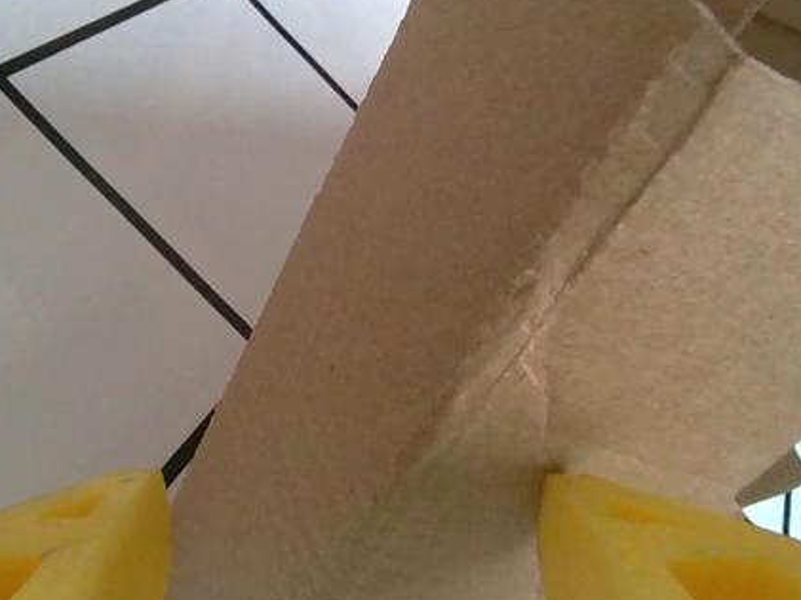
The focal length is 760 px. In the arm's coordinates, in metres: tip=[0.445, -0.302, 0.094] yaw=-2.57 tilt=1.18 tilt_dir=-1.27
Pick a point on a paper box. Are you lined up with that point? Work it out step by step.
Paper box: pixel (499, 250)
Where the gripper would land if lowered straight down: (353, 509)
Gap right in the picture ≈ -0.005 m, after correcting for the viewing angle (in raw pixels, the point is right of the landing spot)
Gap up in the picture ≈ 0.016 m
Picture right, in the arm's axes = (cos(yaw), sin(yaw)) = (cos(-2.57), sin(-2.57)) = (-0.841, -0.541)
Picture up, in the arm's axes = (-sin(yaw), cos(yaw)) = (0.541, -0.841)
Move = gap right × picture right + gap up × picture up = -0.005 × (-0.841, -0.541) + 0.016 × (0.541, -0.841) = (0.013, -0.011) m
Goal = tip + move = (0.445, -0.302) + (0.013, -0.011) = (0.458, -0.313) m
Distance to move = √(0.013² + (-0.011)²) = 0.017 m
Lined up (within 0.02 m)? 0.017 < 0.02, so yes
